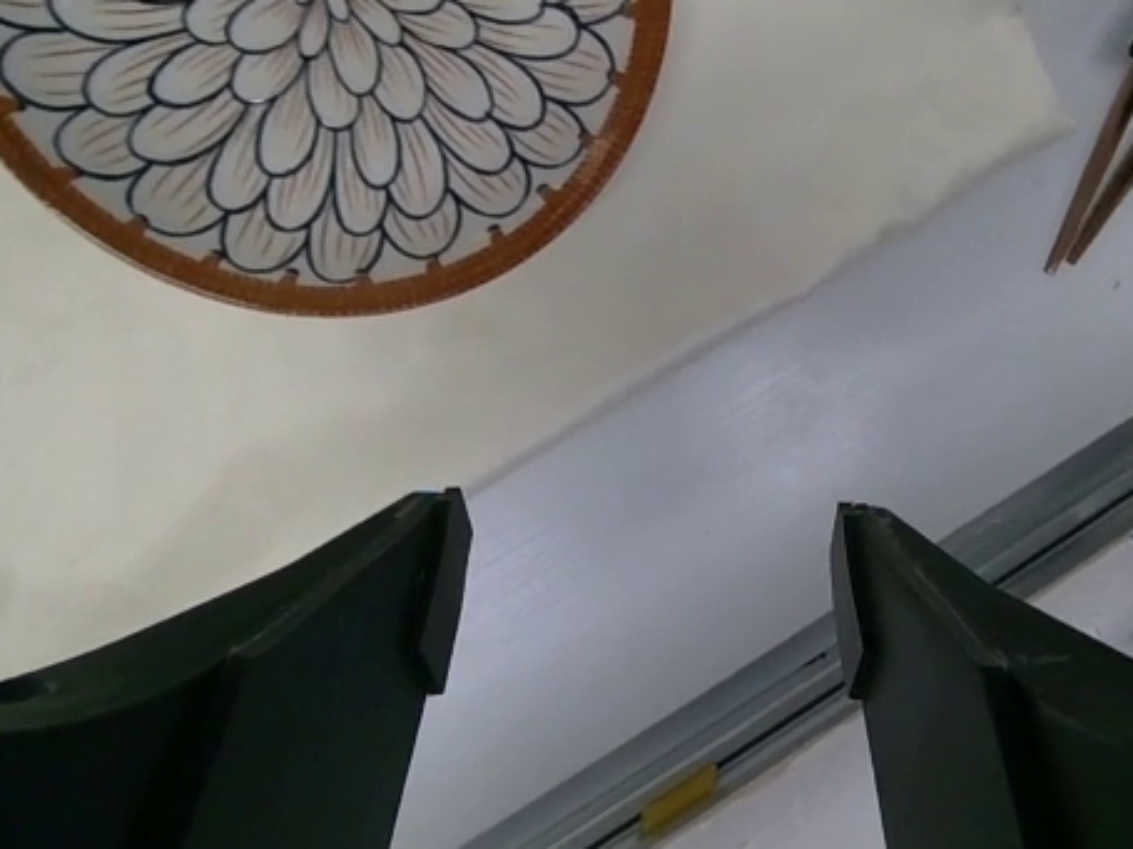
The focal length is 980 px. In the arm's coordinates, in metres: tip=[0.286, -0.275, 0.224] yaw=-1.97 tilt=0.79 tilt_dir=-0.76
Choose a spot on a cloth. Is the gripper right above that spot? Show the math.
Cloth: pixel (115, 441)
Where the gripper would land: (476, 373)
Gap right in the picture ~ -0.114 m
Gap up in the picture ~ -0.019 m
Picture right, in the arm's axes = (cos(yaw), sin(yaw)) = (cos(-1.97), sin(-1.97)) = (-0.389, -0.921)
Picture up, in the arm's axes = (-sin(yaw), cos(yaw)) = (0.921, -0.389)
Move = gap right * picture right + gap up * picture up = -0.114 * (-0.389, -0.921) + (-0.019) * (0.921, -0.389) = (0.027, 0.112) m
Target = tip + move = (0.286, -0.275) + (0.027, 0.112) = (0.313, -0.163) m
Length of the move = sqrt(0.027**2 + 0.112**2) = 0.115 m
Lined up (within 0.02 m)? 0.115 >= 0.02, so no
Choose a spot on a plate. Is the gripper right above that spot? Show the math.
Plate: pixel (319, 56)
Where the gripper would land: (476, 373)
Gap right in the picture ~ -0.046 m
Gap up in the picture ~ 0.101 m
Picture right, in the arm's axes = (cos(yaw), sin(yaw)) = (cos(-1.97), sin(-1.97)) = (-0.389, -0.921)
Picture up, in the arm's axes = (-sin(yaw), cos(yaw)) = (0.921, -0.389)
Move = gap right * picture right + gap up * picture up = -0.046 * (-0.389, -0.921) + 0.101 * (0.921, -0.389) = (0.111, 0.003) m
Target = tip + move = (0.286, -0.275) + (0.111, 0.003) = (0.397, -0.272) m
Length of the move = sqrt(0.111**2 + 0.003**2) = 0.111 m
Lined up (within 0.02 m)? 0.111 >= 0.02, so no
